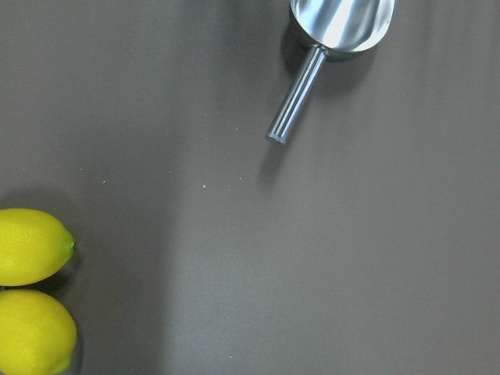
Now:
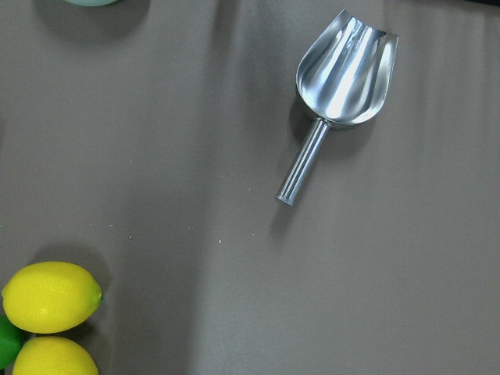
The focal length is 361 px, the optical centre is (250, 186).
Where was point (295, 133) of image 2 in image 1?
[287, 65]
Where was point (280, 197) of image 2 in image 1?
[271, 134]
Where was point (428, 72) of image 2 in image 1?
out of view
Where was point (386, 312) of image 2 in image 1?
[380, 258]
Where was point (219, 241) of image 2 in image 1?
[203, 186]
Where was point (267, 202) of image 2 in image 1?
[256, 142]
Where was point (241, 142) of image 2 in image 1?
[227, 75]
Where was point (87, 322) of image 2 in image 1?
[61, 273]
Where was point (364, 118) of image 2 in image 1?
[365, 47]
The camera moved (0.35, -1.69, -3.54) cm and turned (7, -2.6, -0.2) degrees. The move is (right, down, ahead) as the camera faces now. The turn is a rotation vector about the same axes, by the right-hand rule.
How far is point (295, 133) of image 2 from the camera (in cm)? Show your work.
Match in image 1: (287, 65)
Lens distortion: small
Corrected for the turn = (287, 65) rotated by (-7, 2.6, 0.2) degrees = (303, 112)
Disparity in y = 112 − 133 = -21 px
Pixels from centre = 112 − 186 = -74 px
Depth = (focal length × move down − pixels from centre × move ahead) / disparity = (361 × (-1.69) − (-74) × (-3.54)) / (-21) = (-610.09 − 261.96) / (-21) = -872.05 / (-21) = 41.5 cm
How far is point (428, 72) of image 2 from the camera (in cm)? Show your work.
Match in image 1: out of view, so can't triangulate
Depth ≈ 42.2 cm
